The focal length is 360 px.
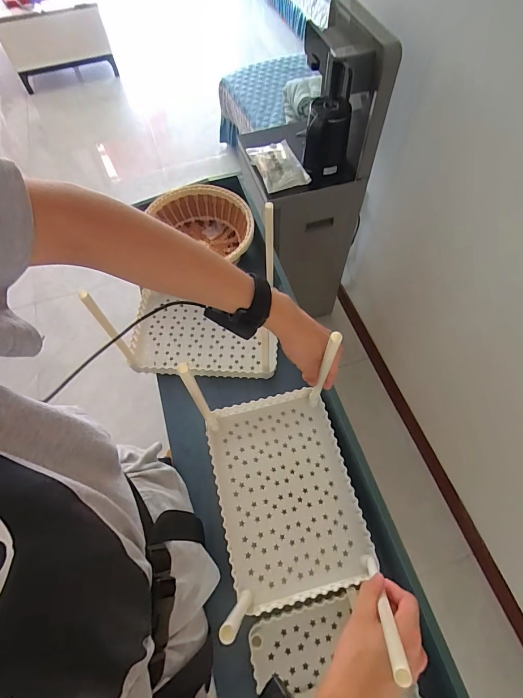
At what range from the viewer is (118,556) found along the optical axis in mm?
302

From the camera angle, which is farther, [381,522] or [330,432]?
[330,432]

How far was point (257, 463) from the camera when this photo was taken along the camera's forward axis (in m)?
0.59

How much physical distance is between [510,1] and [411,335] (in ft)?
3.45

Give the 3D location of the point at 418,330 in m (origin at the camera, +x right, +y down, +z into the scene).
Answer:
(0.672, -0.081, 1.551)

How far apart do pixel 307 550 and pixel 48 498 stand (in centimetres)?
40.5

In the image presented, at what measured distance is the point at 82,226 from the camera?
0.30 metres

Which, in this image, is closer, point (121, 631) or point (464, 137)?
point (121, 631)

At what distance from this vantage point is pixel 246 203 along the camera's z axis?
828mm

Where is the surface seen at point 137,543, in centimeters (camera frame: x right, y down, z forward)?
(-11.5, 17.9, 33.3)

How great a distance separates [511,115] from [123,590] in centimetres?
140.3

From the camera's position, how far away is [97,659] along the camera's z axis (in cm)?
25.1

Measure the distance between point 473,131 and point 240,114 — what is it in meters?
1.48

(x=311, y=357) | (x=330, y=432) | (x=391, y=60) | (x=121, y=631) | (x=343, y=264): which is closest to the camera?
(x=121, y=631)

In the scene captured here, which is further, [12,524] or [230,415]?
[230,415]

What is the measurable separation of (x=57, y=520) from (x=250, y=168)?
1130mm

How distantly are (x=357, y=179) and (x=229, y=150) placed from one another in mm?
1627

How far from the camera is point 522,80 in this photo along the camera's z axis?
94.2cm

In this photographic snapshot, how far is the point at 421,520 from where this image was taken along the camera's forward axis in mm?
1378

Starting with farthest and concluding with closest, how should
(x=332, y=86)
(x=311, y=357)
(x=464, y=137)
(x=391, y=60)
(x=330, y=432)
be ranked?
(x=464, y=137)
(x=332, y=86)
(x=391, y=60)
(x=330, y=432)
(x=311, y=357)

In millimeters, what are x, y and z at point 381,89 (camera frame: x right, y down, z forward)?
(323, -696, 971)

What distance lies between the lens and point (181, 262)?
345 millimetres

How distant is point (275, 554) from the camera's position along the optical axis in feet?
1.75
